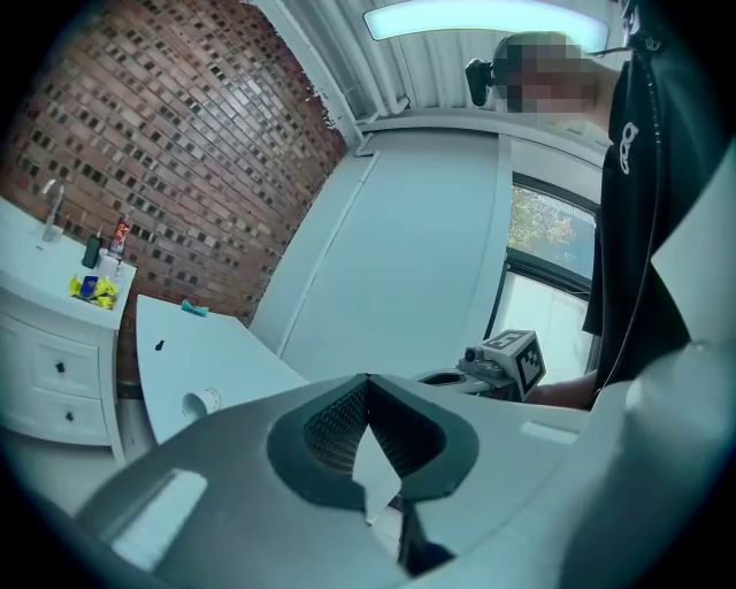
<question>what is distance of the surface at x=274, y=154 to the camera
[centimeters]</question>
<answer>88.6 centimeters</answer>
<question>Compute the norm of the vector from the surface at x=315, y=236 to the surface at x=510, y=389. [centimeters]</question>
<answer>127.1 centimeters</answer>
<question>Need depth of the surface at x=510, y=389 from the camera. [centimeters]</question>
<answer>15.6 centimeters</answer>
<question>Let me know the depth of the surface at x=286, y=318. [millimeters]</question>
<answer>1072 millimeters</answer>
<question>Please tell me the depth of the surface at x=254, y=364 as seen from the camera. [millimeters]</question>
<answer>612 millimeters</answer>
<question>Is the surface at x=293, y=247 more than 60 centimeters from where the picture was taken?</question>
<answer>yes</answer>
